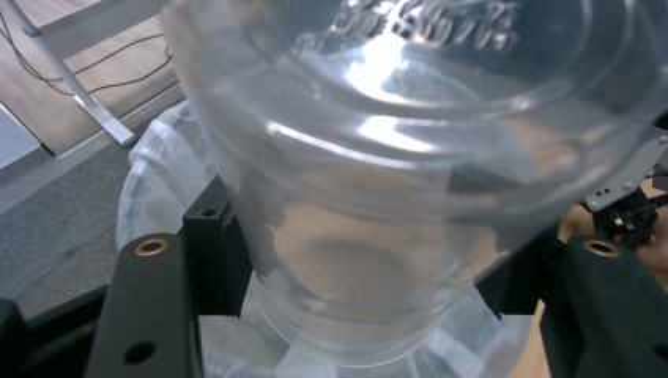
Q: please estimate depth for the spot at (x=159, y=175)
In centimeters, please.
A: roughly 21.1cm
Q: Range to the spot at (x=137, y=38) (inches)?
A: roughly 76.4in
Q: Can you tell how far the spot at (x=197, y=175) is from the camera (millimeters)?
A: roughly 238mm
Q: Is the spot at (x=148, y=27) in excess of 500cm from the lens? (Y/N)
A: N
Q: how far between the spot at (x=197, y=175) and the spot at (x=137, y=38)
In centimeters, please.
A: roughly 216.5cm
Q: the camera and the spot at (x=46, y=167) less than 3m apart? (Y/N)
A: Y
